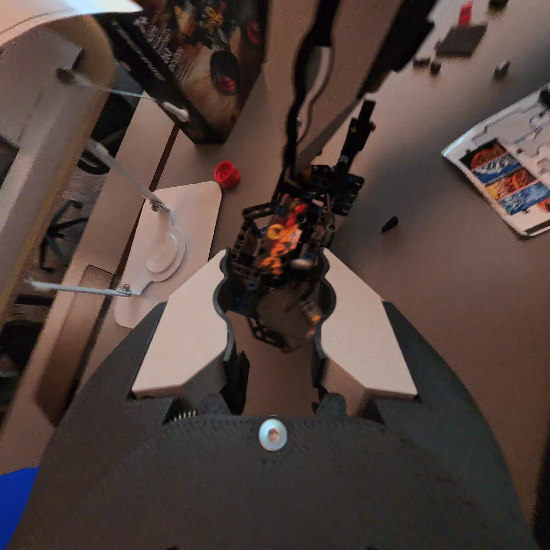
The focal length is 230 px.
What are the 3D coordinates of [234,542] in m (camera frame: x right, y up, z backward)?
(-0.006, -0.042, -0.037)

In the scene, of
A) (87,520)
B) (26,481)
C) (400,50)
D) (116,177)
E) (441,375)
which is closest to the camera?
(87,520)

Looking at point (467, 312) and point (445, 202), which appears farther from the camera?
point (445, 202)

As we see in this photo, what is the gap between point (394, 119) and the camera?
0.805 feet

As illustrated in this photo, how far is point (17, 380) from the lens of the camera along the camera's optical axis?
160.2 cm

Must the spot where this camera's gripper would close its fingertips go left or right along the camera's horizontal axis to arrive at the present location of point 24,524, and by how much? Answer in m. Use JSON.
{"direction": "left", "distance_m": 0.045}

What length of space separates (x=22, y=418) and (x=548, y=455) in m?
0.685

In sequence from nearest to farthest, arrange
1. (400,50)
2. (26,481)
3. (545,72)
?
(400,50)
(545,72)
(26,481)

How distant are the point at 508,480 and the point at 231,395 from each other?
23.6cm

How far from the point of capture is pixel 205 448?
47mm

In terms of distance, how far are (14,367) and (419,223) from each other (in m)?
2.715

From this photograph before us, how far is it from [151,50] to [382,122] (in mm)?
254

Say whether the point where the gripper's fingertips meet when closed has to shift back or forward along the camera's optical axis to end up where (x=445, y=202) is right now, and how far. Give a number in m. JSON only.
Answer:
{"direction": "forward", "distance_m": 0.054}

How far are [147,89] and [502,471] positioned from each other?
0.431 meters

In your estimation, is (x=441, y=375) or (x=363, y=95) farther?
(x=363, y=95)

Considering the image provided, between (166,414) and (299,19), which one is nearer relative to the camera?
(166,414)

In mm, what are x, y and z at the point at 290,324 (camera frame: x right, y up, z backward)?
(11, -35, -164)

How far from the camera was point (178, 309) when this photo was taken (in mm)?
88

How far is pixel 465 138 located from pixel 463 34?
0.407 feet

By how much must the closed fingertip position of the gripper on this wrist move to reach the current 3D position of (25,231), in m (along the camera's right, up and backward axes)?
(-0.194, 0.018, -0.028)

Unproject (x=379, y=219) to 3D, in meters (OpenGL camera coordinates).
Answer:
(0.103, 0.054, -0.227)

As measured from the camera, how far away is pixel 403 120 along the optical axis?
241 millimetres

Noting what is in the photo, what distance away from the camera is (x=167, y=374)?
65 millimetres

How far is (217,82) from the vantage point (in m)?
0.306

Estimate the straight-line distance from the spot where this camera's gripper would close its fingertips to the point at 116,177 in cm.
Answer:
48.5

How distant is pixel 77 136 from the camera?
0.643 ft

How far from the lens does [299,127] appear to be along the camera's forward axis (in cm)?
25.4
